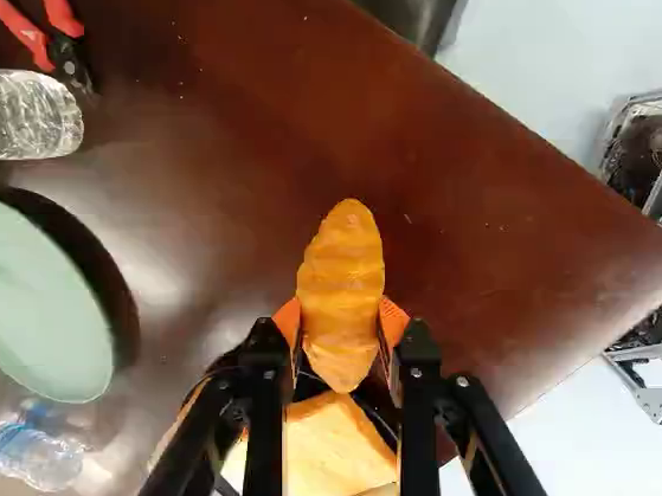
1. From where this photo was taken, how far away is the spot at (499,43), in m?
0.735 m, roughly.
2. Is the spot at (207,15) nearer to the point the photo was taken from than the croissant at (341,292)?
no
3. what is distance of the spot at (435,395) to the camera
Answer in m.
Approximately 0.114 m.
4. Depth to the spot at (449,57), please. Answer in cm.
Around 76.9 cm.
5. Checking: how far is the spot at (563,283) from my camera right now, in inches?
I'd say 7.4 in.
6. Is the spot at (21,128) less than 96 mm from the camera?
no
